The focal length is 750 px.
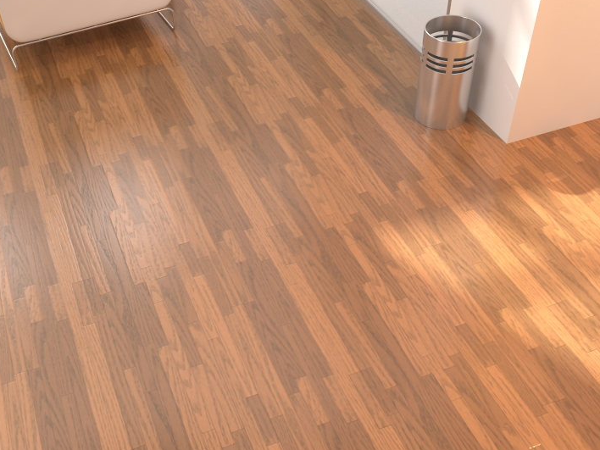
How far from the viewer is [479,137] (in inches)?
139

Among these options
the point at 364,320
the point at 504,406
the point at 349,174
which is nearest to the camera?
the point at 504,406

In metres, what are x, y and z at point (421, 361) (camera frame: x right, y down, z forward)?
(0.42, 0.47, 2.59)

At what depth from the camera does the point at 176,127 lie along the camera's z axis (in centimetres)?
362

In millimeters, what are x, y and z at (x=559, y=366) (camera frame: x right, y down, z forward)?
(886, 484, 2573)

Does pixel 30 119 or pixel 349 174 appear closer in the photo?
pixel 349 174

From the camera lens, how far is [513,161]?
340cm

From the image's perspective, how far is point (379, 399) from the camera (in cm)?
247

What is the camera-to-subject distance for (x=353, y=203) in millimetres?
3202

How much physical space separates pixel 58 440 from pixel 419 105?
220 cm

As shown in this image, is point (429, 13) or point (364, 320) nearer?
point (364, 320)

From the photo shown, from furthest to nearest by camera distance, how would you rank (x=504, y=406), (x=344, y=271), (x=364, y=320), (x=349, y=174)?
(x=349, y=174)
(x=344, y=271)
(x=364, y=320)
(x=504, y=406)

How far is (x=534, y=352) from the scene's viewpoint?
2.61m

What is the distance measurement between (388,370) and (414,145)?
1.29 m

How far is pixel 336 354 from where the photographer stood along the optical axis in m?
2.61

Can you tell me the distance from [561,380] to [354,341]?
704 mm

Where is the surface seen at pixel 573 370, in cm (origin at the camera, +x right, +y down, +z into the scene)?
(93, 50, 256)

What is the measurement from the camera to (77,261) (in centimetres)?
296

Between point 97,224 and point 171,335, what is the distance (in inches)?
27.8

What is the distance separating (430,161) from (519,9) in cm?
72

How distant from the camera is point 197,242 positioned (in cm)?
303

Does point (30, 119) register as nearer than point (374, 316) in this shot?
No

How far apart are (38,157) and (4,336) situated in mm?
1069
